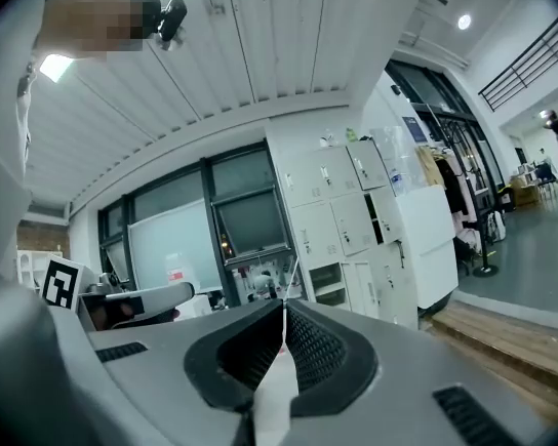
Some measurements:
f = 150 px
Comparing pixel <205, 242> with the open door at <357, 286>, the object at greater depth is pixel <205, 242>.
Measured in 3D, the distance from the open door at <357, 286> to pixel <268, 241> is 1.24 m.
The estimated depth of pixel <212, 201> from the camera is 1.89 m.
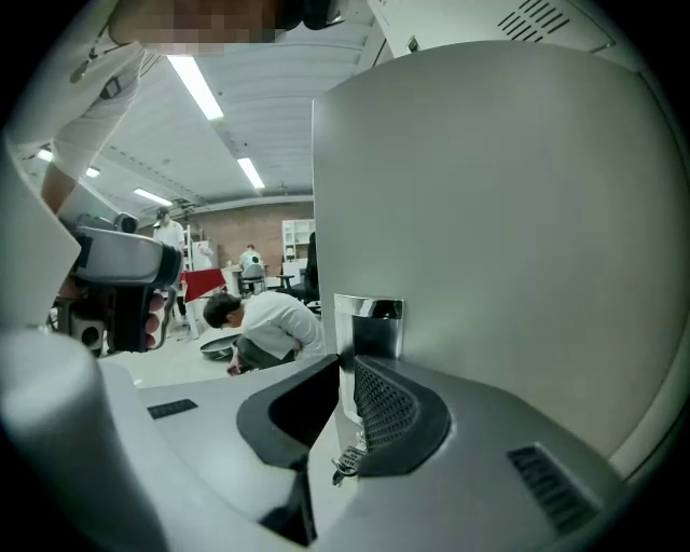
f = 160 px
Comparing the chrome latch plate at <371, 322> with pixel <288, 195>, the object at greater depth is pixel <288, 195>.
Measured in 3D, the distance from the chrome latch plate at <371, 322> to pixel <225, 283> is 2.68 m.
The estimated depth of pixel <225, 283> from the camera is 2.10 m.
